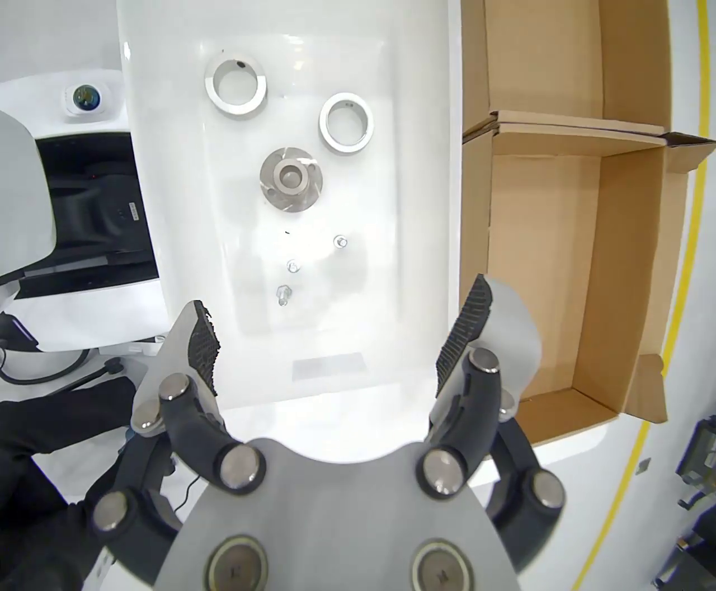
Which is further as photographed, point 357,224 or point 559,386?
point 559,386

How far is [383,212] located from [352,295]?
0.296 ft

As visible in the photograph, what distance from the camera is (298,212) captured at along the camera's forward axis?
0.256 meters

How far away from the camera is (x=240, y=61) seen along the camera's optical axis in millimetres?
209

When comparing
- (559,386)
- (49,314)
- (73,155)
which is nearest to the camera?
(559,386)

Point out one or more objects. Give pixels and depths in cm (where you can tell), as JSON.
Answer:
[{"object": "small bolts", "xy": [293, 265], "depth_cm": 26.7}, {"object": "flanged hub", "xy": [291, 179], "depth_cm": 22.9}, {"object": "metal ring", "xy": [234, 86]}]

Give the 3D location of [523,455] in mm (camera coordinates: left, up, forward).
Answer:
(-51, -48, 73)

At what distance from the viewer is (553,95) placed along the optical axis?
264mm

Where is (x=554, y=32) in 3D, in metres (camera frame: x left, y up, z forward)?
(-0.225, 0.270, 0.250)

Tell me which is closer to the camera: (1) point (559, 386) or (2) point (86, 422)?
(1) point (559, 386)

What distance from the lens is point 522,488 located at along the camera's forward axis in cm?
6.3

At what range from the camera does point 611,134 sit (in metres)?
0.215

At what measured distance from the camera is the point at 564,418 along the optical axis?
30.8 centimetres

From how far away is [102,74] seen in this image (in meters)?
0.460

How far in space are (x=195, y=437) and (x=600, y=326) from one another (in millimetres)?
443

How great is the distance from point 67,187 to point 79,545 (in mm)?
800

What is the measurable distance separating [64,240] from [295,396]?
634mm

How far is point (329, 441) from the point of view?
1.060 feet
